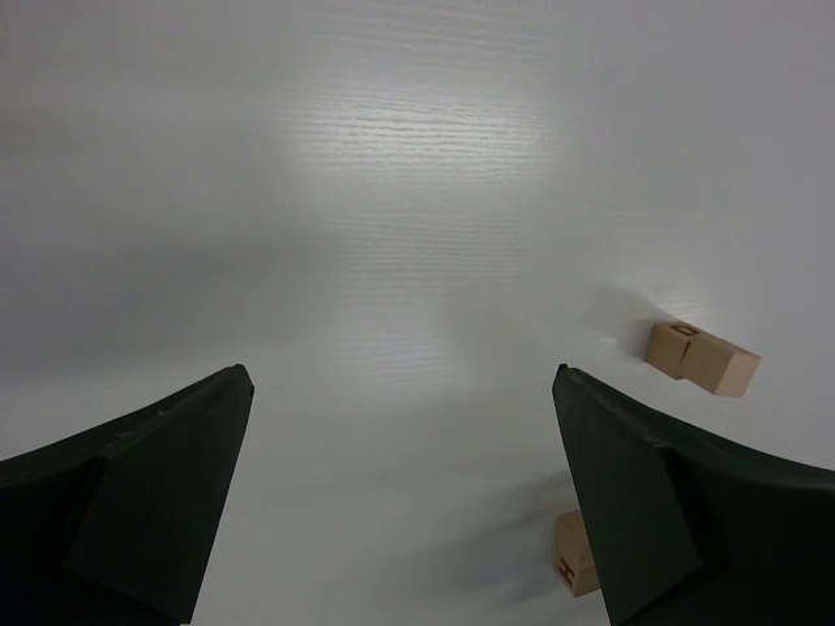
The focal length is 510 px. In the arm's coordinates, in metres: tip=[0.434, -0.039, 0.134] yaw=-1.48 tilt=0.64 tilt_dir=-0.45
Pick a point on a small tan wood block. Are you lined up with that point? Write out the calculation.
Small tan wood block: pixel (576, 567)
Spot straight below the gripper: (320, 276)
Error right in the image: about 0.174 m
Error up in the image: about -0.247 m
Image right, in the arm's axes = (cos(yaw), sin(yaw)) = (cos(-1.48), sin(-1.48)) = (0.091, -0.996)
Image up, in the arm's axes = (-sin(yaw), cos(yaw)) = (0.996, 0.091)
Move = error right * image right + error up * image up = 0.174 * (0.091, -0.996) + (-0.247) * (0.996, 0.091) = (-0.230, -0.196) m
New position = tip + move = (0.434, -0.039) + (-0.230, -0.196) = (0.204, -0.235) m
Length of the move = sqrt((-0.230)^2 + (-0.196)^2) = 0.302 m
Lined up (within 0.02 m)? 0.302 >= 0.02, so no
